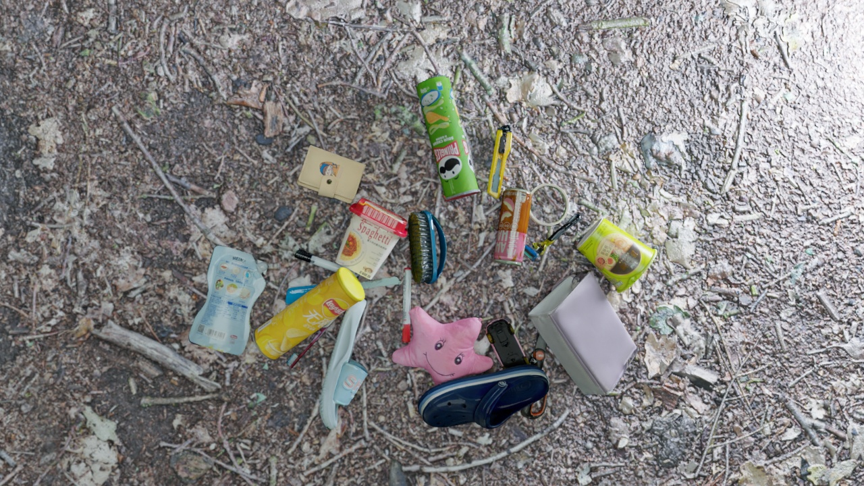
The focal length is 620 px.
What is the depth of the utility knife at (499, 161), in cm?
124.0
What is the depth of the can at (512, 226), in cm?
121.7
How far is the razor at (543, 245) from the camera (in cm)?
124.4
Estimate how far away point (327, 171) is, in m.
1.19
